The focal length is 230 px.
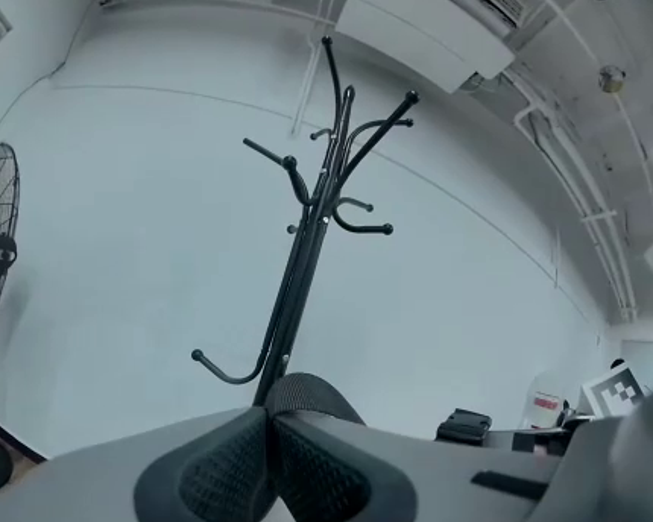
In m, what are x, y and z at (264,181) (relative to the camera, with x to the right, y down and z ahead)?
(-0.278, -0.387, 1.061)

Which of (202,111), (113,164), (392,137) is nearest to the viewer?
(113,164)

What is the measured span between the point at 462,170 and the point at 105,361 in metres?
2.410

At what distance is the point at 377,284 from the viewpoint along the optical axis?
3.809 feet

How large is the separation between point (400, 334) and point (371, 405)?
0.387 meters

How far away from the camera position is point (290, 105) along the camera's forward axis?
1.227 metres

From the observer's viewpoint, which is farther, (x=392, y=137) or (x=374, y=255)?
(x=392, y=137)

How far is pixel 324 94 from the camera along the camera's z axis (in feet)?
4.386

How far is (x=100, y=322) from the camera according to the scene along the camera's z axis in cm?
65.0

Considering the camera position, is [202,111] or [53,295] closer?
[53,295]

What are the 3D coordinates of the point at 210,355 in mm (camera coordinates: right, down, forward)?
(-463, 385, 798)

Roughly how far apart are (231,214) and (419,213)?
1041 mm

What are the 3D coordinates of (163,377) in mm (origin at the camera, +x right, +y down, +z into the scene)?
(-652, 471, 704)

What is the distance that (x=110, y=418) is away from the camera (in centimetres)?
56.3

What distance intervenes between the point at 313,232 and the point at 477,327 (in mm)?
1467

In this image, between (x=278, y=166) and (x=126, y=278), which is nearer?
(x=126, y=278)

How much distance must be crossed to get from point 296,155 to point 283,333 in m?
1.039

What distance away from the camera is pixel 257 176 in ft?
3.453

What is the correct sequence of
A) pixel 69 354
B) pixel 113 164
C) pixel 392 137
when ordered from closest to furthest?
pixel 69 354 → pixel 113 164 → pixel 392 137

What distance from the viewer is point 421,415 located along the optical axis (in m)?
1.129

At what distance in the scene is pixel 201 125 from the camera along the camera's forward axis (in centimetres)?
101.7

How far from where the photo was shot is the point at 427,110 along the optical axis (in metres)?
1.652

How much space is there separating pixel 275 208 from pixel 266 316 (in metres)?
0.495
